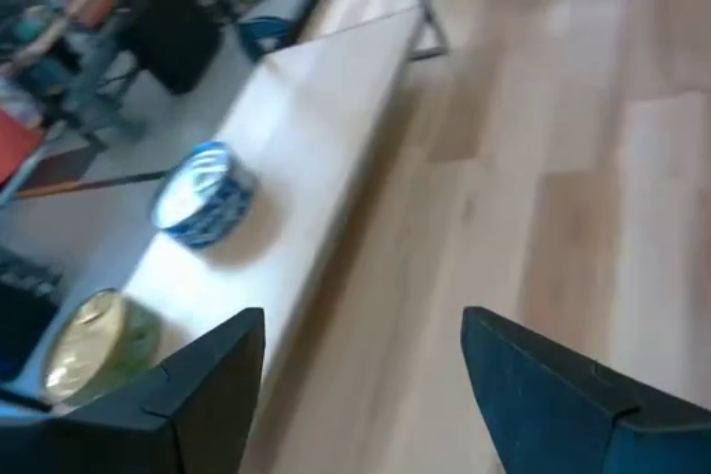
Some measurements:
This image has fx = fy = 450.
Find the depth of the gold tin at column 98, row 343. Measure in centimeters. Answer in JSON.
Answer:
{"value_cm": 30.4}
Could you tell me whether the blue-walled tin at column 204, row 193 would fit into a gap 18 cm wide? Answer in JSON.
Answer:
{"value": true}
Tell me the distance from the camera to the blue-walled tin at column 204, row 193. Measure in centimeters. Answer in JSON.
Answer:
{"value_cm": 33.4}
